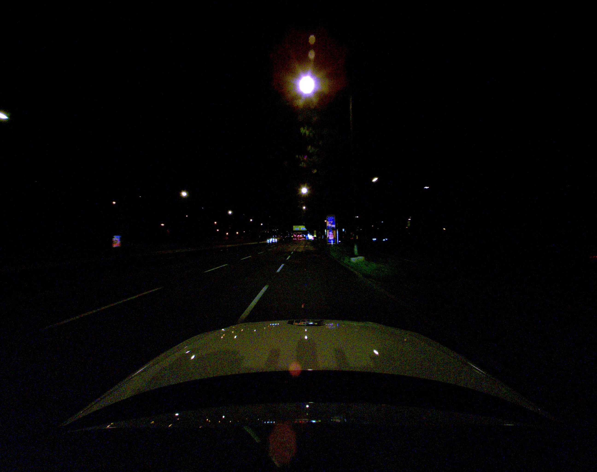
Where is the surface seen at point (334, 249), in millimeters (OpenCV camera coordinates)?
(2839, 1353, 20269)

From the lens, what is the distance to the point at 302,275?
878 centimetres

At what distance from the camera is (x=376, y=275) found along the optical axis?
8.20m

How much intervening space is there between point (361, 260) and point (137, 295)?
7938 mm

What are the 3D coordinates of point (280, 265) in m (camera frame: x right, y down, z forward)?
(-1.18, 1.63, 12.16)

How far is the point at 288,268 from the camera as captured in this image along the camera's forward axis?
10.8m

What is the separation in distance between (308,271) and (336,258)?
17.9ft

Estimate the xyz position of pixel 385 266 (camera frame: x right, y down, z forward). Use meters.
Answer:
(3.28, 1.25, 8.79)

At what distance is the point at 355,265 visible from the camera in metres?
10.3

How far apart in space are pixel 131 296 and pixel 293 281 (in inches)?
175

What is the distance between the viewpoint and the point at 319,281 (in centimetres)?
759

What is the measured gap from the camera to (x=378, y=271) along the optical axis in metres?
8.36

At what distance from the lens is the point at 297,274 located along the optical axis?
29.5 feet

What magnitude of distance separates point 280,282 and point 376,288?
302 centimetres

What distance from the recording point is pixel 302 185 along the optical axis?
58.0 ft

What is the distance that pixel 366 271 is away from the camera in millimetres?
8898
